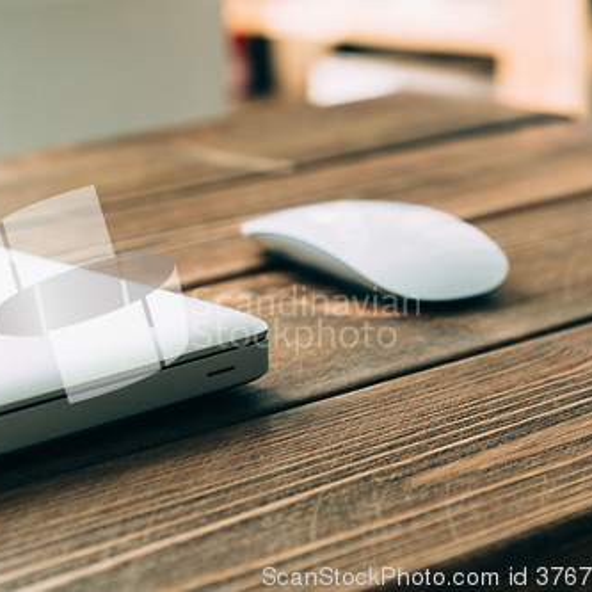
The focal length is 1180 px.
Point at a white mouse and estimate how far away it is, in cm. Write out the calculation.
Pixel: (388, 248)
Endpoints: (246, 223), (505, 269)
Size in the image = √((505 − 246)² + (269 − 223)²) = 263 px
Physical size ≈ 10.3 cm
Depth = focal length × physical size / size in the image = 1180 × 10.3 / 263 = 46.2 cm
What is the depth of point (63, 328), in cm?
37.5
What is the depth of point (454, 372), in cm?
40.3
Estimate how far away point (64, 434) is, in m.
0.363
